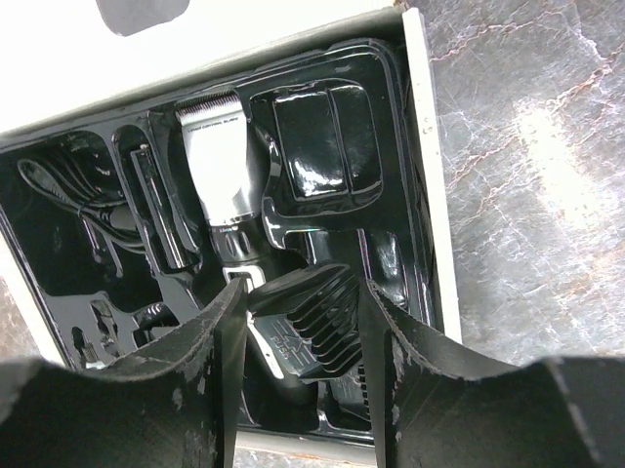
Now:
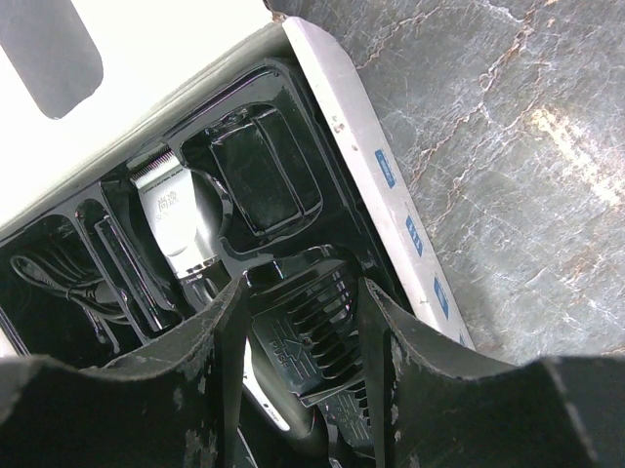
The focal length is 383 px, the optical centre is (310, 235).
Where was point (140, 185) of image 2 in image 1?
[185, 122]
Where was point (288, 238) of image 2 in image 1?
[337, 214]
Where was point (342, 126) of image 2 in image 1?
[431, 128]
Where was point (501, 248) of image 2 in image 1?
[513, 258]
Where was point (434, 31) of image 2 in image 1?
[519, 45]
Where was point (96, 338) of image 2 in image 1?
[92, 256]
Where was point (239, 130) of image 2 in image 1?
[310, 96]
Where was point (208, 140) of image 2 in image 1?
[274, 97]
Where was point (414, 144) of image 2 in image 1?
[465, 147]
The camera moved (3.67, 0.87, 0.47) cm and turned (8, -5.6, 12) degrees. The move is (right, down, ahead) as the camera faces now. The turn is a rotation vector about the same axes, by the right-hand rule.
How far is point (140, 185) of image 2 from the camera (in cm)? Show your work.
Match in image 1: (185, 122)
Lens distortion: small
Corrected for the turn = (185, 122) rotated by (-8, 5.6, -12) degrees = (214, 203)
Parallax in x = 214 - 140 = 74 px
Pixels from centre = 214 - 310 = -96 px
Depth = (focal length × move right - pixels from centre × move ahead) / parallax = (383 × 3.67 - (-96) × 0.47) / 74 = (1405.61 - (-45.12)) / 74 = 1450.73 / 74 = 19.6 cm
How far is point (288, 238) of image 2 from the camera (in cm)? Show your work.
Match in image 1: (337, 214)
Lens distortion: small
Corrected for the turn = (337, 214) rotated by (-8, 5.6, -12) degrees = (375, 258)
Parallax in x = 375 - 288 = 87 px
Pixels from centre = 375 - 310 = 65 px
Depth = (focal length × move right - pixels from centre × move ahead) / parallax = (383 × 3.67 - 65 × 0.47) / 87 = (1405.61 - 30.55) / 87 = 1375.06 / 87 = 15.8 cm
